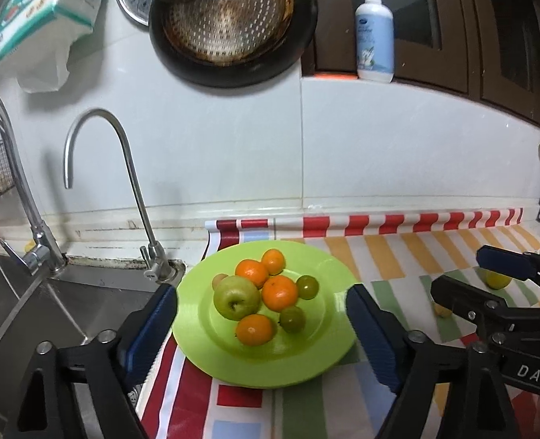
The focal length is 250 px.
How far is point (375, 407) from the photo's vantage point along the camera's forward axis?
0.158 m

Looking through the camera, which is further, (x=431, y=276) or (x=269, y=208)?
(x=269, y=208)

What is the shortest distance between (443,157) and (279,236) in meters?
0.327

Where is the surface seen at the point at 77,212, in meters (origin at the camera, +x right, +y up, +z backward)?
(-0.407, 0.016, -0.407)

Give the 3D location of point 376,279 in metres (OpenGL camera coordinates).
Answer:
(0.144, -0.081, -0.305)

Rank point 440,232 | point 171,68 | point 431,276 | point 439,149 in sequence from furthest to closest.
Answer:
point 440,232 > point 439,149 > point 431,276 > point 171,68

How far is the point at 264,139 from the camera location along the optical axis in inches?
13.59

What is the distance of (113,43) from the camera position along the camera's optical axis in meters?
0.252

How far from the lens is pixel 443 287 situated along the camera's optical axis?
118 mm

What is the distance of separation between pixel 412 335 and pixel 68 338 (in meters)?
0.399

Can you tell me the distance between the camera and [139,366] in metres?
0.067

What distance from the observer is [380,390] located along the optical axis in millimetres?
173

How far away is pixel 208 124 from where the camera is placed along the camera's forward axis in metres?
0.333

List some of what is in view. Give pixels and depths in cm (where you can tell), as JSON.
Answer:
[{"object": "lotion bottle", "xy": [375, 32], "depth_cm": 26.0}, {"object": "steel sink", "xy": [16, 317]}, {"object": "lime green plate", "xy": [317, 333], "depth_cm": 23.5}, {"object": "green apple", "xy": [236, 296], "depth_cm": 24.0}, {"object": "yellow-green fruit", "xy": [498, 281]}, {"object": "tissue pack", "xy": [48, 4]}]

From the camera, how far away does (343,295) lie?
0.882ft

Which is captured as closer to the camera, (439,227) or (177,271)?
(177,271)

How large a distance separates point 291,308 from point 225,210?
0.702 ft

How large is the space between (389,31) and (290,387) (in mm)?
470
